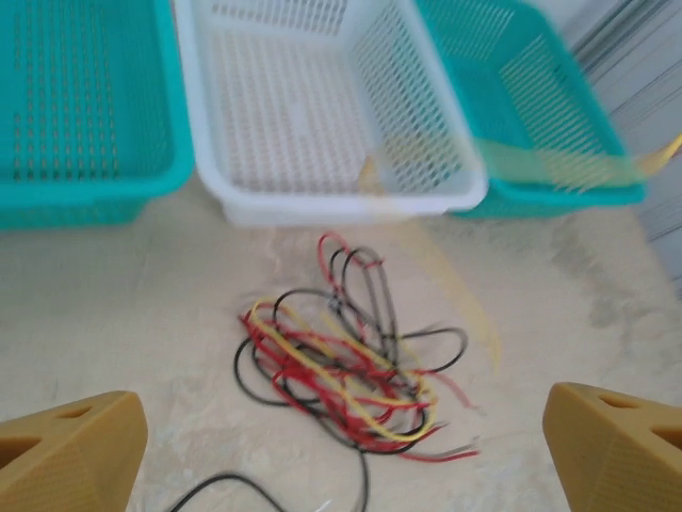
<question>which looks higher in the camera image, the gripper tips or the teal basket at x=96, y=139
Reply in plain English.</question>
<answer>The teal basket at x=96, y=139 is higher in the camera image.</answer>
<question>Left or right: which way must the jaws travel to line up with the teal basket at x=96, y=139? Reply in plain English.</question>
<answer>In the photo, the teal basket at x=96, y=139 is found to the left of the gripper.</answer>
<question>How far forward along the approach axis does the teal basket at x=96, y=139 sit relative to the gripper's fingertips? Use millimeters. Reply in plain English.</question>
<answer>Only counting the approach direction, the teal basket at x=96, y=139 is forward of the fingertip plane by 309 mm.</answer>
